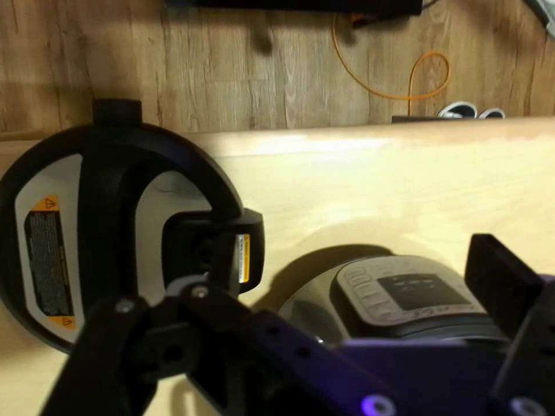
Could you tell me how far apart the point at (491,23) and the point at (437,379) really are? My estimate is 140.0 cm.
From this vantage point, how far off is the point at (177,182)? 40.7 cm or so.
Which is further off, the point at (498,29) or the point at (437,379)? It's the point at (498,29).
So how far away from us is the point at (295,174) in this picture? Looks like 47.0 cm.
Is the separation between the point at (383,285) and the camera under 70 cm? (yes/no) yes
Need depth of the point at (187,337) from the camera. The camera is 11.3 cm from the point at (187,337).
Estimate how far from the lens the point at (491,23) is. Its depth is about 122.7 cm.
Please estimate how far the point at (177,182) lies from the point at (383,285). roughly 21.2 cm
